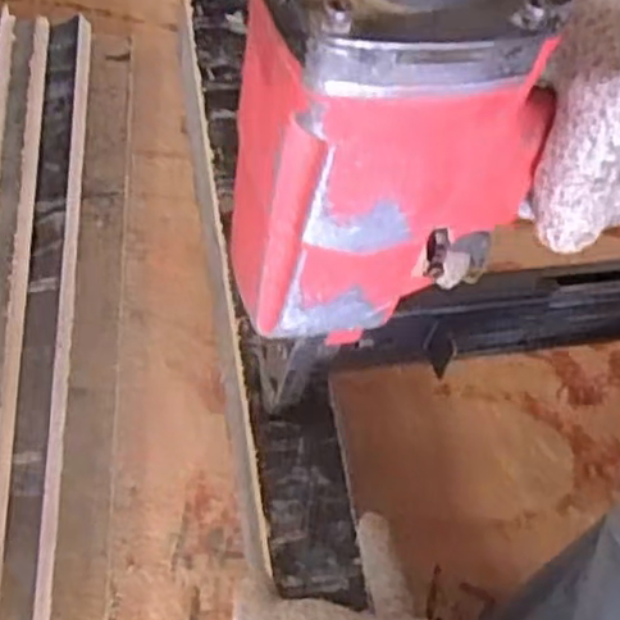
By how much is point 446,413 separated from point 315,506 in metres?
0.127

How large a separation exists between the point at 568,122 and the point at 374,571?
0.778ft

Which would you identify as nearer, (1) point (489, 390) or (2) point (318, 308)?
(2) point (318, 308)

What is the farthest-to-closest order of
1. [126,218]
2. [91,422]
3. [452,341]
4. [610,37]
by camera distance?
1. [126,218]
2. [91,422]
3. [452,341]
4. [610,37]

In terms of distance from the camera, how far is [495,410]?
533mm

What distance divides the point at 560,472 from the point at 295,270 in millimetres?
284

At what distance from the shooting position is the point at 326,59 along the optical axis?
234mm

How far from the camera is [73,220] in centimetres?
51.7

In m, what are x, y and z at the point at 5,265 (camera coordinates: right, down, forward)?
(-0.175, -0.026, 0.486)

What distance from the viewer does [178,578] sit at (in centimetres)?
47.3

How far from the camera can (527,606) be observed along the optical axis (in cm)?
44.5

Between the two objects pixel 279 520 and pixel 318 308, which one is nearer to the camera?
pixel 318 308

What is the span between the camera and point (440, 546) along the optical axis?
1.638ft

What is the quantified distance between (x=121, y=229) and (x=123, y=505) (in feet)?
0.556

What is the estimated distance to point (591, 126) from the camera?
0.298m

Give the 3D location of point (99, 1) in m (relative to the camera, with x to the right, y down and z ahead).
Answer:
(-0.143, -0.208, 0.586)

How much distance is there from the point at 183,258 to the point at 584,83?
29.8 centimetres

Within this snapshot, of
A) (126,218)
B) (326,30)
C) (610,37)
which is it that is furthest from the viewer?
(126,218)

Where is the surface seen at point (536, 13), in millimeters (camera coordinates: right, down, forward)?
(61, -81, 248)

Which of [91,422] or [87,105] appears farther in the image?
[87,105]

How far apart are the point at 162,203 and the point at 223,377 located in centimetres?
12.3

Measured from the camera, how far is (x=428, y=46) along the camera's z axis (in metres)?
0.237

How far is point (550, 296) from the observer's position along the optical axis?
430mm
